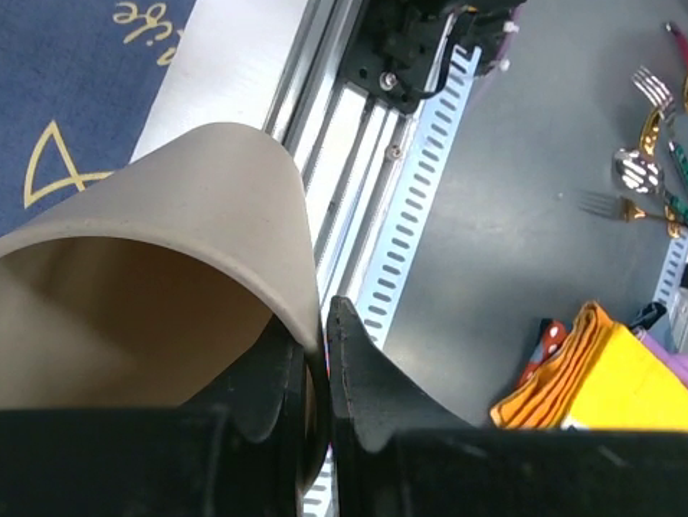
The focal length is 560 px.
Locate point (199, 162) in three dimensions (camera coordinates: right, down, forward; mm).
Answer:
(-39, -26, 148)

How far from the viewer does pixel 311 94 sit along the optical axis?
1.275ft

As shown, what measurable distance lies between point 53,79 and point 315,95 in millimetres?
169

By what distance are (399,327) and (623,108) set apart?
0.338 metres

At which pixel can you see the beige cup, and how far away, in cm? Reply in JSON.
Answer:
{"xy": [121, 282], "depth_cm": 16.8}

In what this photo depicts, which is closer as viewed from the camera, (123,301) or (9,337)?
(9,337)

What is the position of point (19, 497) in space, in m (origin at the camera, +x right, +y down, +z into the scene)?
(-0.018, 0.013, 0.031)

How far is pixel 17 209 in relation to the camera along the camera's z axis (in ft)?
0.979

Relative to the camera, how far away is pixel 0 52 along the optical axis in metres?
0.284

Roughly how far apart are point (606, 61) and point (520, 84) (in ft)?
0.405

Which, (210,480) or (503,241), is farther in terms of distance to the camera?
(503,241)

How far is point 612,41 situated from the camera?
21.78 inches

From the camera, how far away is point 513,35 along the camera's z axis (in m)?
0.482

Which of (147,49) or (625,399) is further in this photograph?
(625,399)

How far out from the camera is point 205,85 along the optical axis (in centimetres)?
34.9

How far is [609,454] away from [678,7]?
72.0 cm

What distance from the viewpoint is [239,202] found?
0.128 m

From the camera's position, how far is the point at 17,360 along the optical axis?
0.130m
